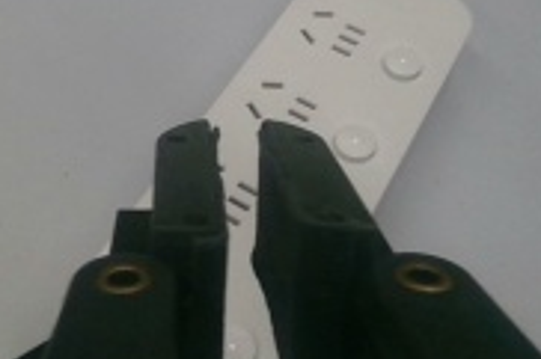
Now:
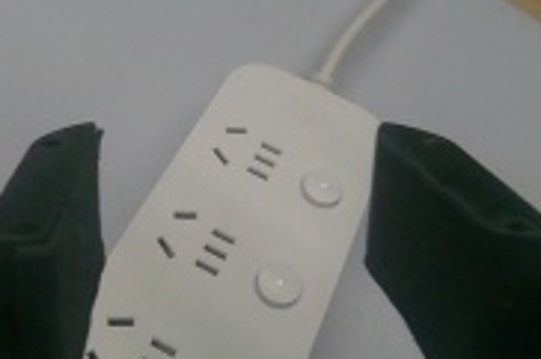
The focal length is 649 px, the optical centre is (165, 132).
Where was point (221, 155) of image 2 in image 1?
[308, 35]
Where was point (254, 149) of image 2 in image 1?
[339, 30]
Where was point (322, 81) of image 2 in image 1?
out of view
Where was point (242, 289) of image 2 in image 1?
hidden
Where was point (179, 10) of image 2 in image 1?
out of view
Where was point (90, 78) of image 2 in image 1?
out of view
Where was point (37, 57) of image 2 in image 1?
out of view
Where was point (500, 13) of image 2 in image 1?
out of view
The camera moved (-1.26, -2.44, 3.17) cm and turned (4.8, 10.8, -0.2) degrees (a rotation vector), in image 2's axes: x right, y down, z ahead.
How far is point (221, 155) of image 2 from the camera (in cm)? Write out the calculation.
Same point in image 1: (308, 35)
Lens distortion: small
Without the rotation = (308, 35) rotated by (-4.8, -10.8, 0.2) degrees = (183, 92)
Parallax in y = 92 - 155 = -63 px
Pixels from centre = 92 - 132 = -40 px
Depth = (focal length * move down - pixels from centre * move ahead) / parallax = (649 * (-2.44) - (-40) * 3.17) / (-63) = (-1583.56 - (-126.8)) / (-63) = -1456.76 / (-63) = 23.1 cm
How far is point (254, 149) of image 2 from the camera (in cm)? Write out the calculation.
Same point in image 1: (339, 30)
Lens distortion: small
Without the rotation = (339, 30) rotated by (-4.8, -10.8, 0.2) degrees = (212, 88)
Parallax in y = 88 - 149 = -61 px
Pixels from centre = 88 - 132 = -44 px
Depth = (focal length * move down - pixels from centre * move ahead) / parallax = (649 * (-2.44) - (-44) * 3.17) / (-61) = (-1583.56 - (-139.48)) / (-61) = -1444.08 / (-61) = 23.7 cm
